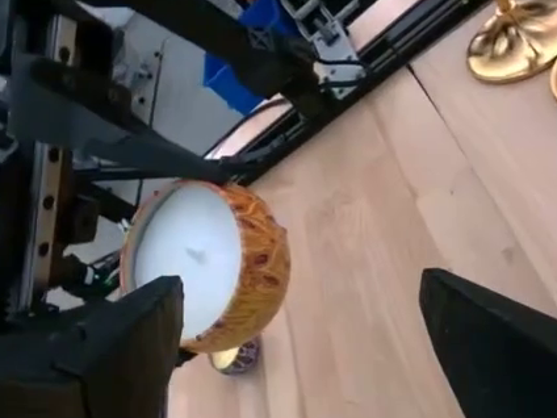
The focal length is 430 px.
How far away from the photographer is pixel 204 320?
0.132 metres

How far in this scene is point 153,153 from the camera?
5.72 inches

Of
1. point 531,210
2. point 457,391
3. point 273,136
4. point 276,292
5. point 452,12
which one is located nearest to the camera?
point 457,391

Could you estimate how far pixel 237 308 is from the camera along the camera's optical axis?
0.429 feet

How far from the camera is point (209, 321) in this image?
0.430 feet

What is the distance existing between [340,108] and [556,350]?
59.1 centimetres

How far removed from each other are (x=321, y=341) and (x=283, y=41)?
0.373m

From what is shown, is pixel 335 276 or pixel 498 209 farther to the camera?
pixel 335 276

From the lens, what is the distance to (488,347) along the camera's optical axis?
0.080 metres

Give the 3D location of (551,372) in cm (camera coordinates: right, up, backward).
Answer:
(4.1, -2.5, -6.5)

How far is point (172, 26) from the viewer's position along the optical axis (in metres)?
0.467

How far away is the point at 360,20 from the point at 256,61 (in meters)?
0.275

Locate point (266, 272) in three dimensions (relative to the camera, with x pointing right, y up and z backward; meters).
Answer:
(-0.004, -0.021, -0.137)

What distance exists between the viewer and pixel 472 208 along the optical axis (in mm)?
415

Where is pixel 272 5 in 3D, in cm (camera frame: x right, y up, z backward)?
(-3.1, 97.6, -204.7)

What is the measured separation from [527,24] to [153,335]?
11.39 inches

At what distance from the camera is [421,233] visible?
44.0 cm

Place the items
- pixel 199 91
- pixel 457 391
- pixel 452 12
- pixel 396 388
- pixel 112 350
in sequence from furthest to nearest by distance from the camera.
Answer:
pixel 199 91 > pixel 452 12 > pixel 396 388 > pixel 457 391 > pixel 112 350

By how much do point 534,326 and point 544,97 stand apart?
0.736 ft

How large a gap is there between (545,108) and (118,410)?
10.53 inches

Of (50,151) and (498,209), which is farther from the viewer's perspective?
(498,209)

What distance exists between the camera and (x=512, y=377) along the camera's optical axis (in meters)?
0.074

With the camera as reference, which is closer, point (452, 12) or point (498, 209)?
point (498, 209)
